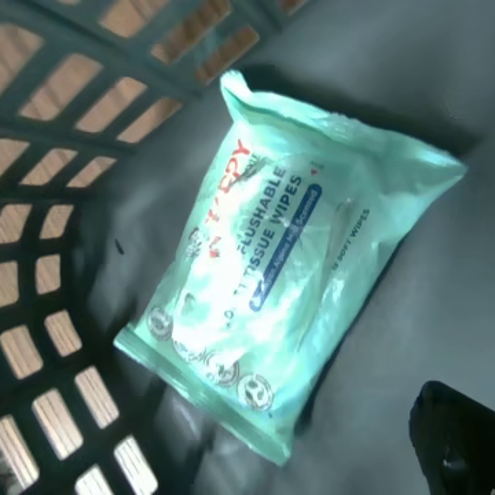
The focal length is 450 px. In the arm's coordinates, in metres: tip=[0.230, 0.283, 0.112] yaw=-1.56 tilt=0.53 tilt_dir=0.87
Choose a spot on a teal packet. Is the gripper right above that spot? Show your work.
Teal packet: at (321, 187)
Spot straight below the gripper: (269, 326)
Error right in the picture ≈ 0.016 m
Error up in the picture ≈ 0.048 m
Picture right, in the arm's axes = (cos(yaw), sin(yaw)) = (cos(-1.56), sin(-1.56)) = (0.011, -1.000)
Picture up, in the arm's axes = (-sin(yaw), cos(yaw)) = (1.000, 0.011)
Move = error right * picture right + error up * picture up = 0.016 * (0.011, -1.000) + 0.048 * (1.000, 0.011) = (0.048, -0.015) m
Target = tip + move = (0.230, 0.283) + (0.048, -0.015) = (0.278, 0.268) m
Distance to move = sqrt(0.048^2 + (-0.015)^2) = 0.050 m
Lined up (within 0.02 m)? 0.050 >= 0.02, so no
